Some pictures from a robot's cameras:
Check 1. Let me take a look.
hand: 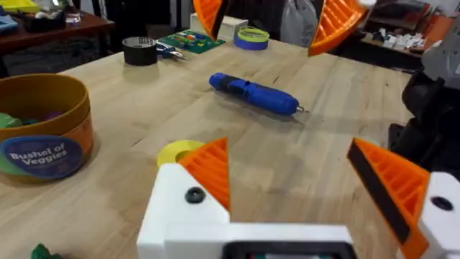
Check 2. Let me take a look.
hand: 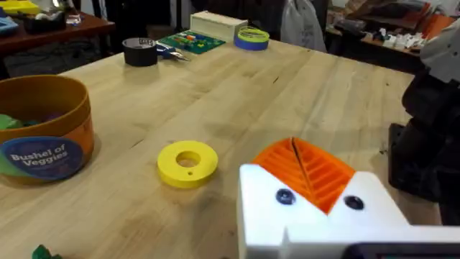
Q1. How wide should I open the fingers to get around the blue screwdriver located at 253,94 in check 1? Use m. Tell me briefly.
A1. I'd estimate 0.045 m.

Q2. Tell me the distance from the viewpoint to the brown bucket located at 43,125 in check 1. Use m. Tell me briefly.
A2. It's roughly 0.292 m from the lens.

